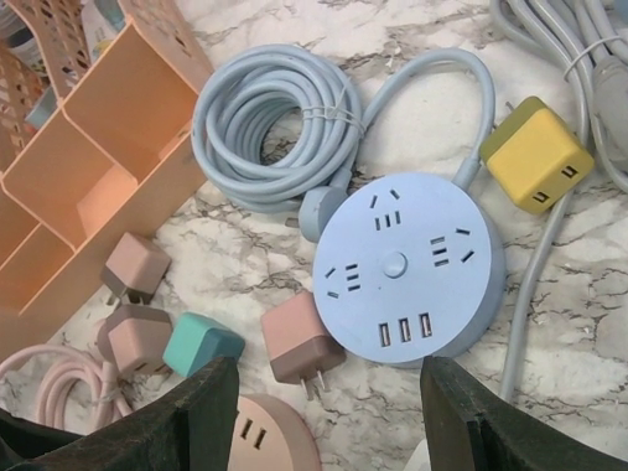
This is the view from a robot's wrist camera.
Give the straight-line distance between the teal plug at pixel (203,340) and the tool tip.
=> 22.9 centimeters
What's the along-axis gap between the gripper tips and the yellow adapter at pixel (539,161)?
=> 13.7 centimeters
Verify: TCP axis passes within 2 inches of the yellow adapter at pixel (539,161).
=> no
